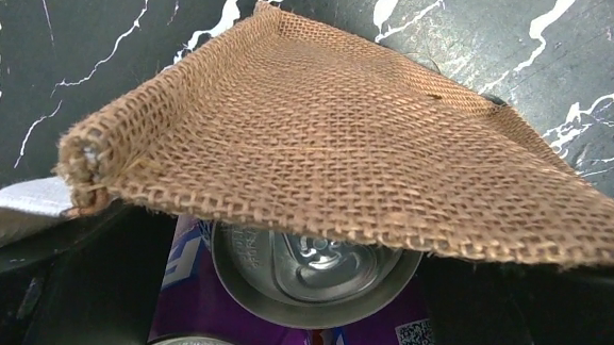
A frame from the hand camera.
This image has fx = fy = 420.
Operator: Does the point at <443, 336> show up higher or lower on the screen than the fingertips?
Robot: lower
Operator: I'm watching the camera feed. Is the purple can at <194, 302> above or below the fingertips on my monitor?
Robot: below
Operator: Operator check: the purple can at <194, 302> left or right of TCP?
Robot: left
